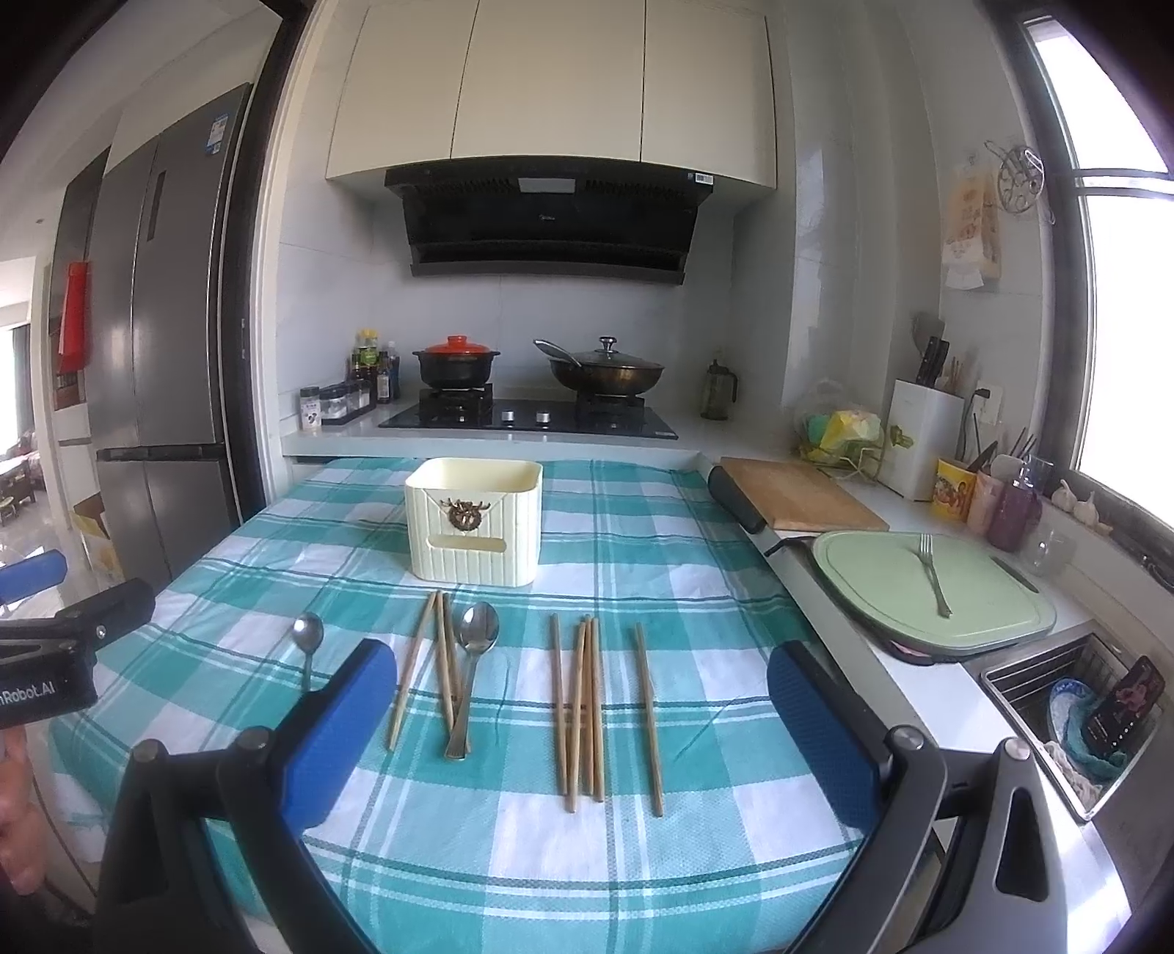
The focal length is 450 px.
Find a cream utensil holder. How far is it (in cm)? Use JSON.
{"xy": [475, 514], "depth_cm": 50.5}
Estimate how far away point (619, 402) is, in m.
1.19
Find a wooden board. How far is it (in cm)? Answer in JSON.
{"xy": [792, 494], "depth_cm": 68.8}
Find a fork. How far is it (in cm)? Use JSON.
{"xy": [927, 538], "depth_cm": 51.6}
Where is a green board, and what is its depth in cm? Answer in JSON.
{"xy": [878, 571], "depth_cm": 46.2}
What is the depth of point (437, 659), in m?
0.41
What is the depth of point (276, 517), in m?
0.66
